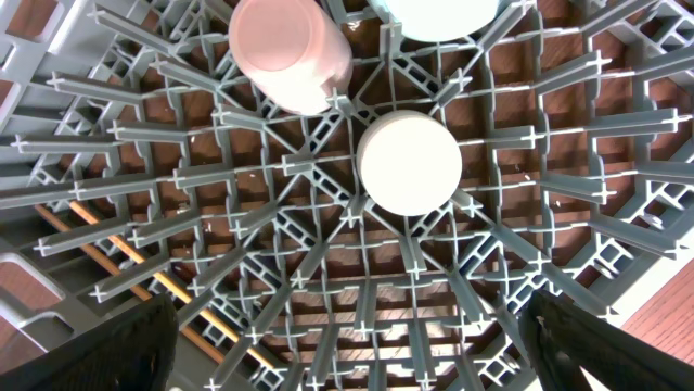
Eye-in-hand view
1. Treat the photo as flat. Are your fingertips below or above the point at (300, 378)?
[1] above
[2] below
[1] above
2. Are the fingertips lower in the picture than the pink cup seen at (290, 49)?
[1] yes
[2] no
[1] yes
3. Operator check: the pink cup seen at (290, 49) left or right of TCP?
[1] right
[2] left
[2] left
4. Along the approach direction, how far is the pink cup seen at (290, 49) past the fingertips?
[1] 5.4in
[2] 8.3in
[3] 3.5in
[1] 5.4in
